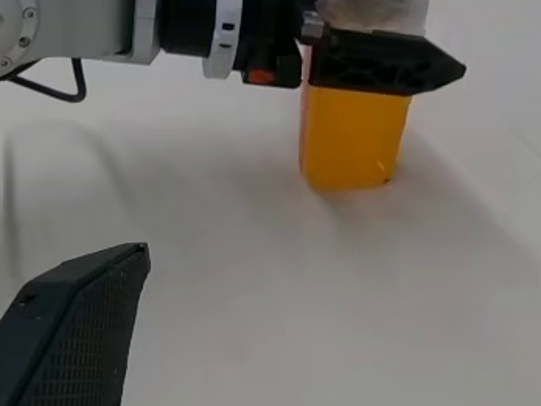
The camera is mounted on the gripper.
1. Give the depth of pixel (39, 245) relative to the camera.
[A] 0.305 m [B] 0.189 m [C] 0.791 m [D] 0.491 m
A
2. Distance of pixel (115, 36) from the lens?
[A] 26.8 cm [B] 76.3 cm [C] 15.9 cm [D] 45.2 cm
A
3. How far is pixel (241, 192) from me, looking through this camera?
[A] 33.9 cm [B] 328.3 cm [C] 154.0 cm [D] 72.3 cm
A
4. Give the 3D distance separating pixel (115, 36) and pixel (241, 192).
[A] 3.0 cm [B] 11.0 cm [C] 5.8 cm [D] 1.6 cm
B
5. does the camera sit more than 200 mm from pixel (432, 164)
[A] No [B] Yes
B
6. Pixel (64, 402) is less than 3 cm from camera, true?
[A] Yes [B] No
B
